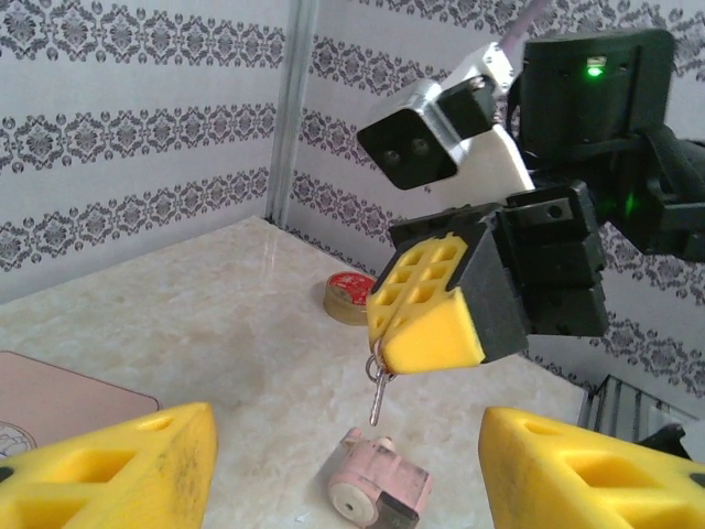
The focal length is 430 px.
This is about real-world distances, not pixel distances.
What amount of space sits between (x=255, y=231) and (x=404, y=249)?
721mm

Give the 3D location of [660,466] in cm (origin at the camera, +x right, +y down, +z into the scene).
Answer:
(4.8, 3.1, 6.6)

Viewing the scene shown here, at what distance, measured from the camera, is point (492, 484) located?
88 millimetres

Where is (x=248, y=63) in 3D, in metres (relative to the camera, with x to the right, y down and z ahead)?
(-0.182, -0.368, 0.785)

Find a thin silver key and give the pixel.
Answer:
(380, 387)

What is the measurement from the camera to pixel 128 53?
602 millimetres

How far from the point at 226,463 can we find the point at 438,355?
0.37 metres

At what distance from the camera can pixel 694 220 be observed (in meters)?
0.23

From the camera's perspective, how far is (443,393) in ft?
1.99

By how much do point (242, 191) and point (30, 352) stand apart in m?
0.50

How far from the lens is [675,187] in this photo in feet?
0.74

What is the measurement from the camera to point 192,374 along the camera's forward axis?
54.4 cm

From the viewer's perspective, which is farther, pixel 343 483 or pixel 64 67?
pixel 64 67

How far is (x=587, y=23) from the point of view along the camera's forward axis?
0.57 m

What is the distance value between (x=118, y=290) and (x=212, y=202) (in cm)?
26.9

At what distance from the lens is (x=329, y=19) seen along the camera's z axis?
0.81m

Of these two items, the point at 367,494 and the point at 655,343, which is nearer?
the point at 367,494

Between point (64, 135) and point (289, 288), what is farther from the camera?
point (289, 288)
